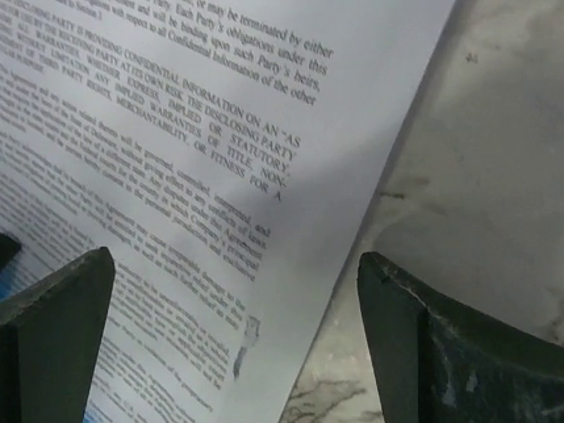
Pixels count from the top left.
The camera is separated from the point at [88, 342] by 13 cm.
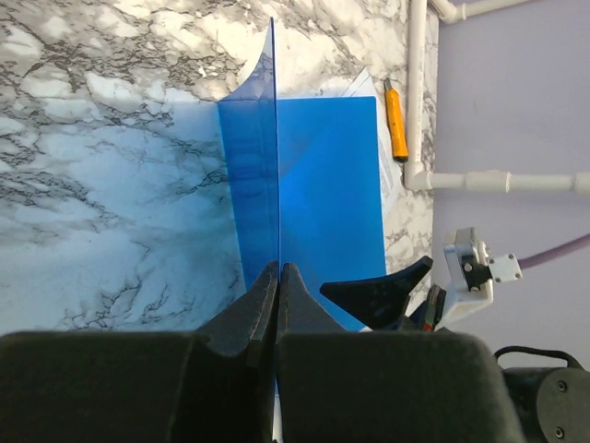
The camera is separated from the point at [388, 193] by 63 cm.
